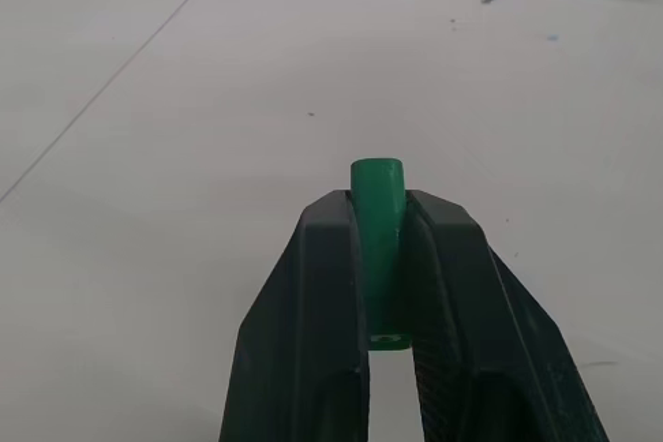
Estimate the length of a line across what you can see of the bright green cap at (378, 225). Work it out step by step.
Actual span ≈ 3.2 cm
Opposite edges: (377, 158), (381, 349)
Apparent span = √((381 − 377)² + (349 − 158)²) = 191 px
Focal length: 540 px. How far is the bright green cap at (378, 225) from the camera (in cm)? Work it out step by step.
Distance from the camera = focal length × actual span ÷ apparent span = 540 × 3.2 ÷ 191 = 9.0 cm
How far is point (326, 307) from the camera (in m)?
0.07
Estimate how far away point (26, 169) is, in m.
0.26
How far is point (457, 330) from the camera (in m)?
0.06
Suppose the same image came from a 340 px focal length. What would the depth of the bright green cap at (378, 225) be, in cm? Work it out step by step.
Distance from the camera = focal length × actual span ÷ apparent span = 340 × 3.2 ÷ 191 = 5.7 cm
